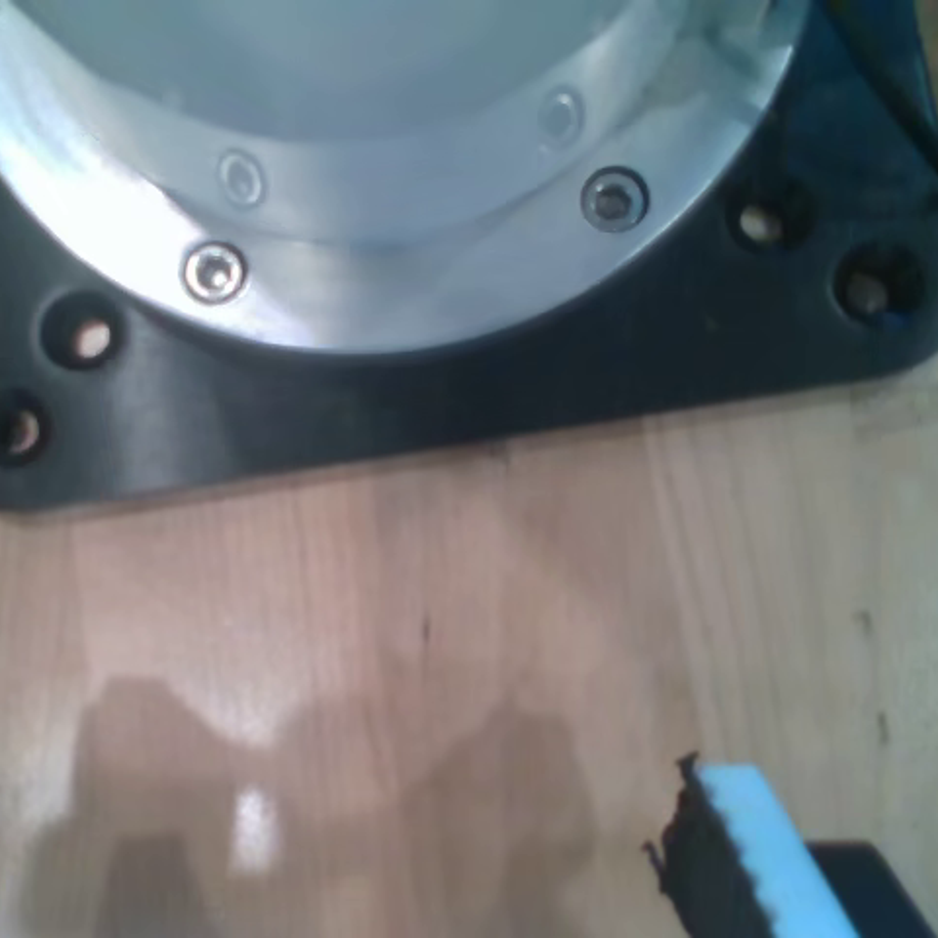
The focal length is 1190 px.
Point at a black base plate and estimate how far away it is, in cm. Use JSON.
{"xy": [708, 321], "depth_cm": 16.5}
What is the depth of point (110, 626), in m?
0.17
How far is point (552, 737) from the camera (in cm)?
16.6
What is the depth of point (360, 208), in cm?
12.0
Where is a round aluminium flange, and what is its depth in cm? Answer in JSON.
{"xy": [403, 165], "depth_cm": 10.9}
